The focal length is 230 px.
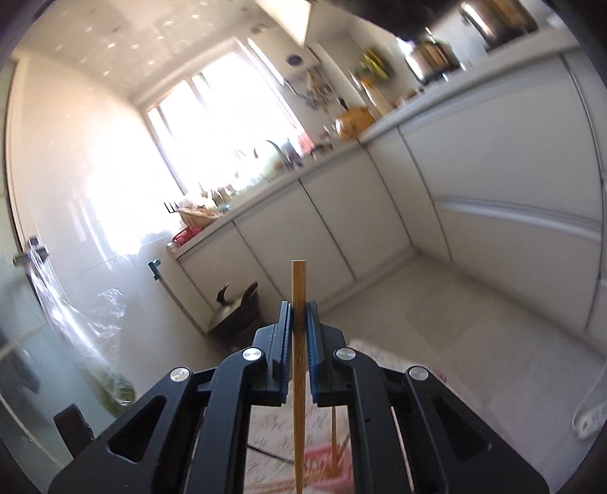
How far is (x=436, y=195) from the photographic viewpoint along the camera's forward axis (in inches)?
31.45

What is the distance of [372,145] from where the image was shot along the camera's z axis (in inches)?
41.25

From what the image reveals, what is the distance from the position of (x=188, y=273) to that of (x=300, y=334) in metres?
1.283

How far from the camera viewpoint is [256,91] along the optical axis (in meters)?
1.587

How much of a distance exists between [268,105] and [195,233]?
117.4cm

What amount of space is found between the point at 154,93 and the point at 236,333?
7.239ft

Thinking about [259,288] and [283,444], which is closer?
[283,444]

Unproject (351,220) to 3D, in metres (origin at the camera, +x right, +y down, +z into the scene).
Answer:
(0.278, -0.167, 1.236)

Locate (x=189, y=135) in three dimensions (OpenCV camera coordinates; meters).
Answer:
(-0.930, -0.983, 1.650)

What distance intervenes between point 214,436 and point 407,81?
1.684m

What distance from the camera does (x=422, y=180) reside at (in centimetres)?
83.4

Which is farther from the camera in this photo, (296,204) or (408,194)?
(296,204)

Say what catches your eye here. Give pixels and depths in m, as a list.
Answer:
- bamboo chopstick (299, 289): 0.116 m

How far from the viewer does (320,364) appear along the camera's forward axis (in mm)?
76

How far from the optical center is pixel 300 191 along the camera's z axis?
46.47 inches

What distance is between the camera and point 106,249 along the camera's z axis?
0.685 meters

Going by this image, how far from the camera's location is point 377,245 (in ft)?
4.218

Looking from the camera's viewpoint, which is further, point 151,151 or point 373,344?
point 151,151
